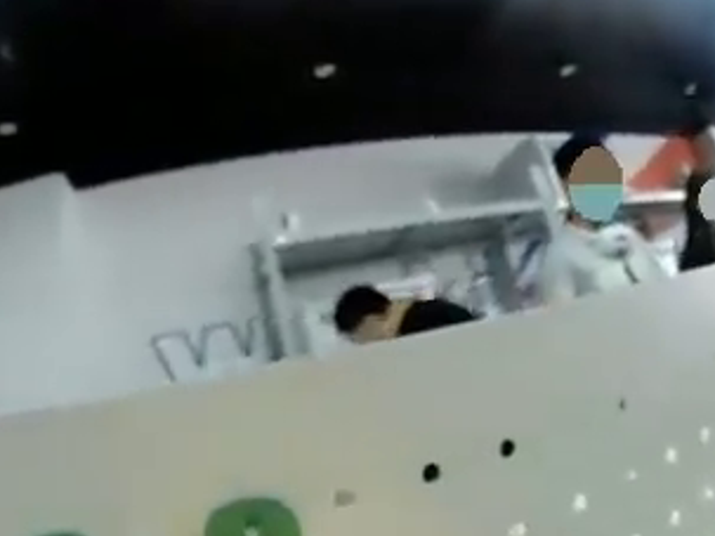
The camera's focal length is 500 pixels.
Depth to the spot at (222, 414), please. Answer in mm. About 119 millimetres from the camera.
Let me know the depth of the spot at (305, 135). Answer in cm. I'd say 282.5 centimetres.
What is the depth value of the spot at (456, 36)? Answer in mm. Its depth is about 2451 millimetres.
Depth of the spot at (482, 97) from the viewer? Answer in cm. Around 294.2 centimetres.
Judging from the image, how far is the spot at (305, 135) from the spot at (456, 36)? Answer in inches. That's roughly 40.9 inches.
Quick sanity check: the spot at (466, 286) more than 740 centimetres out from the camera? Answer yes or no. no
